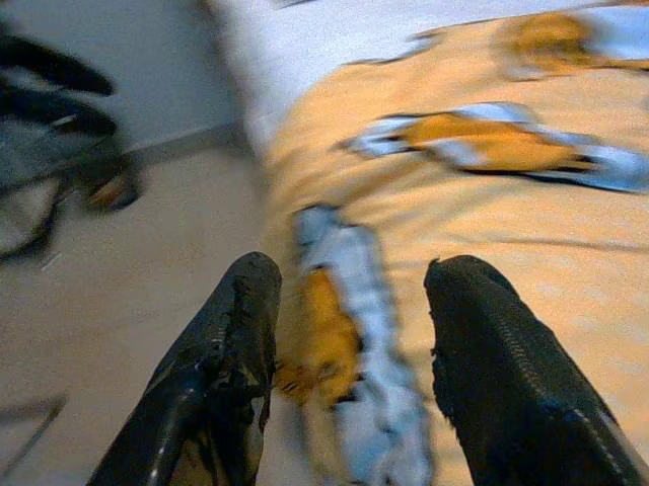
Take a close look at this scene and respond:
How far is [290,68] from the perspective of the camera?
62.7cm

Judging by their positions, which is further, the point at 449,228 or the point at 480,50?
the point at 480,50

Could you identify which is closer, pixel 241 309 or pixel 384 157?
pixel 241 309

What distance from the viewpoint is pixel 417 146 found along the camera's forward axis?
388 mm

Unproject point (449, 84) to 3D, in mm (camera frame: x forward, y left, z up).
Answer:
(481, -147, 184)

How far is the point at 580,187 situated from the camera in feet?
1.05

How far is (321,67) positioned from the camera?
590mm

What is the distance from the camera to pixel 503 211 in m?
0.32

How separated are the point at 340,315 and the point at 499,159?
0.19m

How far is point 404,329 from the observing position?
0.27 metres

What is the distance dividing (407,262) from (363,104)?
0.824 ft

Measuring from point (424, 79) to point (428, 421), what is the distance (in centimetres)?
40.8

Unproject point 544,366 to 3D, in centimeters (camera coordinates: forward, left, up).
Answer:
(6.2, -3.3, -1.9)

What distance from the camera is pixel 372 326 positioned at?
0.982 feet

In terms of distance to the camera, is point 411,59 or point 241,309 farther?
point 411,59

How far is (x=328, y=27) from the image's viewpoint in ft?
2.28

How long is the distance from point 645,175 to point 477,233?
0.462ft

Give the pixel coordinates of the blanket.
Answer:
(487, 193)
